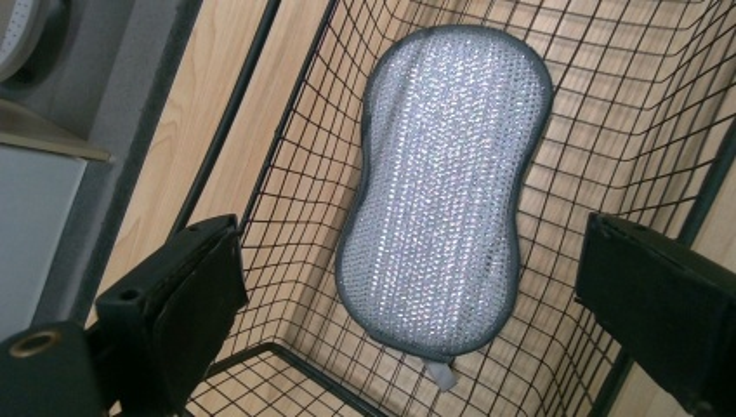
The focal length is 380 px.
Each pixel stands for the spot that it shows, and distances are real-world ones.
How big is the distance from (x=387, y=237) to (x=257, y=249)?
103 millimetres

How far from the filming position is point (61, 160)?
1097 mm

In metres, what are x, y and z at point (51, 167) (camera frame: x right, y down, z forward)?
(-0.919, -0.119, 1.083)

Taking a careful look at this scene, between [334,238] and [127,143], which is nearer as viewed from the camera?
[334,238]

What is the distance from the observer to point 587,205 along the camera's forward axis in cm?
18.6

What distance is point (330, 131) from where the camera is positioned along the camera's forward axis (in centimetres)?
22.9

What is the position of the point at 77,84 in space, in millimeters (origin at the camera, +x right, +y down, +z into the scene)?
(-988, -423, 1268)

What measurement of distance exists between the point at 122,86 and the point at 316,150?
125.9 cm

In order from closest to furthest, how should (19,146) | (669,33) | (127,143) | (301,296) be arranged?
(669,33) < (301,296) < (19,146) < (127,143)

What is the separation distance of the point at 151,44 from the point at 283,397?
1267 millimetres

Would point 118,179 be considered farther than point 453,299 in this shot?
Yes

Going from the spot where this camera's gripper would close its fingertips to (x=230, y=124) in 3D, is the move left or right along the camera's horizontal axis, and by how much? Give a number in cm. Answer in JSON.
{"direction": "left", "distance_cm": 5.5}

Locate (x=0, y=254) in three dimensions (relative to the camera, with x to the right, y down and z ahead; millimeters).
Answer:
(-1065, 132, 1085)

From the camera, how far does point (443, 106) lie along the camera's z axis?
192 millimetres

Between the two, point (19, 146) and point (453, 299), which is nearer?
point (453, 299)

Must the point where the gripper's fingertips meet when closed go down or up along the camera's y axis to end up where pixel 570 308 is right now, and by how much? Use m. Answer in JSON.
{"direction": "down", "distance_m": 0.042}

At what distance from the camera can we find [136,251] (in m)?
0.303

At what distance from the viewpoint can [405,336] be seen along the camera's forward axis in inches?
7.63

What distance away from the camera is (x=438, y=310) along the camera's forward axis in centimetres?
18.8

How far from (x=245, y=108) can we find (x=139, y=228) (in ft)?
0.448

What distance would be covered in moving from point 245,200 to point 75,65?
57.03 inches

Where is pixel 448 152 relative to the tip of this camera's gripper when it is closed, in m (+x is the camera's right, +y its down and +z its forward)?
(0.031, -0.036, 0.077)

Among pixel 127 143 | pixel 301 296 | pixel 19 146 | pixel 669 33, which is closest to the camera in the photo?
pixel 669 33

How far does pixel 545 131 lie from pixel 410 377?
15.1 centimetres

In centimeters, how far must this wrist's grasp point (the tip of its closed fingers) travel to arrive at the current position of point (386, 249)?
8.7

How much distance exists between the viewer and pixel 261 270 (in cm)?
25.3

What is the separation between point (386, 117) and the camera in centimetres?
20.4
